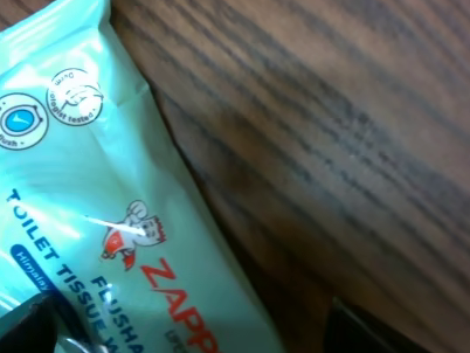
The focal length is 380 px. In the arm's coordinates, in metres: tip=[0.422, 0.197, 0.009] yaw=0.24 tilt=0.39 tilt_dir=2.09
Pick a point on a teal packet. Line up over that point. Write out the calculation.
Teal packet: at (26, 154)
Spot straight below the gripper: (187, 316)
Offset right in the picture: about -0.039 m
Offset up in the picture: about 0.041 m
Picture right, in the arm's axes = (cos(yaw), sin(yaw)) = (cos(0.24), sin(0.24)) = (0.971, 0.238)
Picture up, in the arm's axes = (-sin(yaw), cos(yaw)) = (-0.238, 0.971)
Move = offset right * picture right + offset up * picture up = -0.039 * (0.971, 0.238) + 0.041 * (-0.238, 0.971) = (-0.048, 0.031) m
Goal = tip + move = (0.422, 0.197) + (-0.048, 0.031) = (0.374, 0.228) m
Length of the move = sqrt((-0.048)^2 + 0.031^2) = 0.057 m
Lined up before moving (within 0.02 m)? 0.057 >= 0.02, so no
